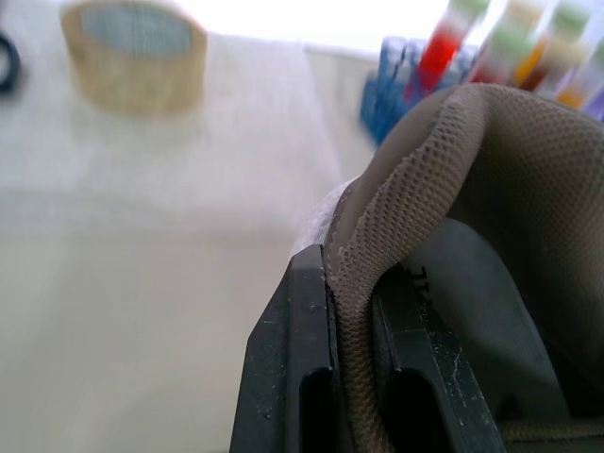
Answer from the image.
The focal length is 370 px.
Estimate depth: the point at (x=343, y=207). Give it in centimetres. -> 7.8 centimetres.
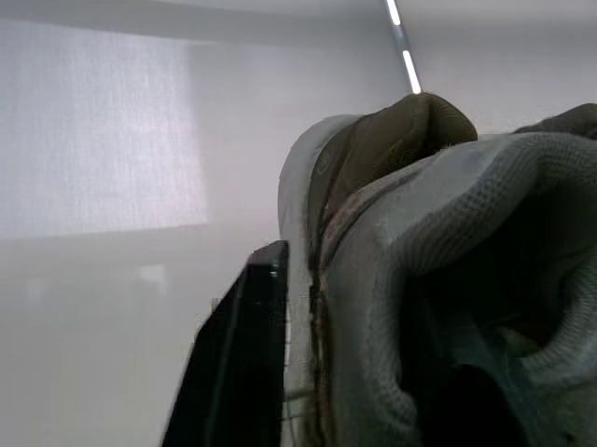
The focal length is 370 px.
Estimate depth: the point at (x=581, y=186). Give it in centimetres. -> 6.6 centimetres.
